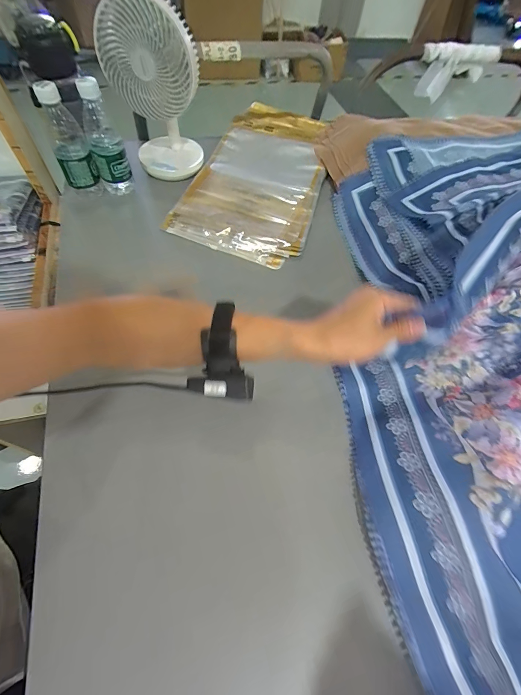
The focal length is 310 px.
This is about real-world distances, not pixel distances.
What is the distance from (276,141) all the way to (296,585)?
83.6cm

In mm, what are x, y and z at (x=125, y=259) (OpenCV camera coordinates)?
(-244, -159, 558)

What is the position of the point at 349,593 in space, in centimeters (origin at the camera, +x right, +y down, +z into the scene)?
(10.1, 28.1, 34.9)

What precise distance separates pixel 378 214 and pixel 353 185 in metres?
0.086

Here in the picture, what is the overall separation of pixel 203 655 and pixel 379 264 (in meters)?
0.598

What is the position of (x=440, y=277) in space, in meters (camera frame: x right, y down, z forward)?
(0.280, -0.108, 0.481)

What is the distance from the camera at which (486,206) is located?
1.698 ft

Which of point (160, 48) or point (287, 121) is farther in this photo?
point (287, 121)

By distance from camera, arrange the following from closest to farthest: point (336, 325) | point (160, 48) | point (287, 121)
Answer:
point (336, 325) < point (160, 48) < point (287, 121)

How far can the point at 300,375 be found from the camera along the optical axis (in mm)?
436

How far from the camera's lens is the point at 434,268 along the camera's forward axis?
1.633 ft

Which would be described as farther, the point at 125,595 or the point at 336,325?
the point at 125,595

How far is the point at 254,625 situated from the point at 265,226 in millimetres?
590

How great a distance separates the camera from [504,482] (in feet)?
1.072

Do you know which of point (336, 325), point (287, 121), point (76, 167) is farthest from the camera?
point (287, 121)

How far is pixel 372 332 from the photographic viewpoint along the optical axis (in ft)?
0.991

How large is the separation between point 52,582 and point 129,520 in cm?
9.3

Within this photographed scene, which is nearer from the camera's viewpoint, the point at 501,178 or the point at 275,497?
the point at 275,497

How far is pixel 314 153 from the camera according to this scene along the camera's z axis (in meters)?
0.690

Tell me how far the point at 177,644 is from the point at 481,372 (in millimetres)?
488

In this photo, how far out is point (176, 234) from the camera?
1.885 ft

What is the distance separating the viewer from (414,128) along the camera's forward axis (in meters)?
0.679

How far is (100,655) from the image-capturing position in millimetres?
321
